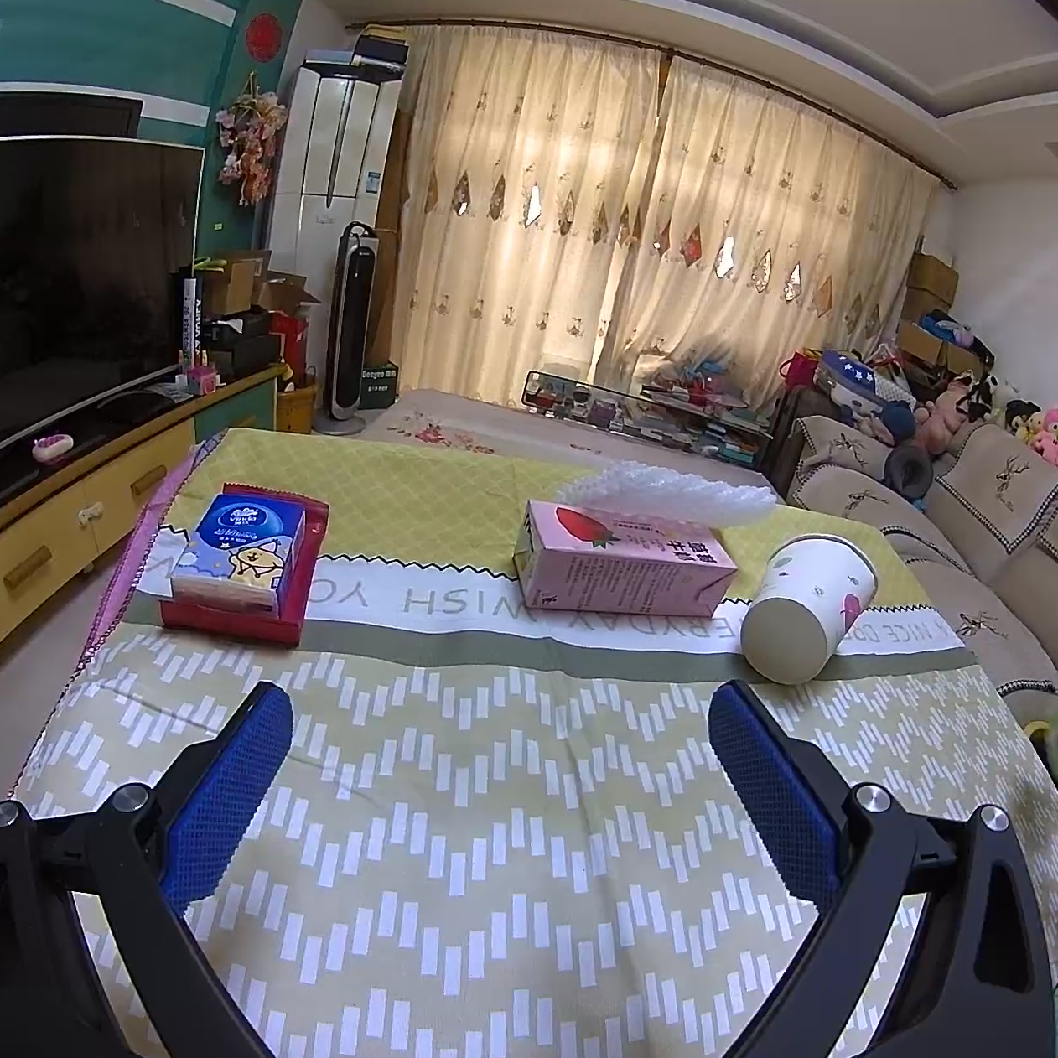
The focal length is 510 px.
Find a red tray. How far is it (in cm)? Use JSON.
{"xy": [308, 553], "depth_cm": 25.8}
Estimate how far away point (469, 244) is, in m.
2.333
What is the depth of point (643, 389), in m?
2.506
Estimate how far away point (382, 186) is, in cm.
202.6
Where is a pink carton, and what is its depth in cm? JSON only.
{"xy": [621, 558], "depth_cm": 25.2}
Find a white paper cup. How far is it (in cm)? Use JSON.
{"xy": [806, 609], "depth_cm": 22.1}
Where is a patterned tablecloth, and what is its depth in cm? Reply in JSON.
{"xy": [466, 835], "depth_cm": 15.8}
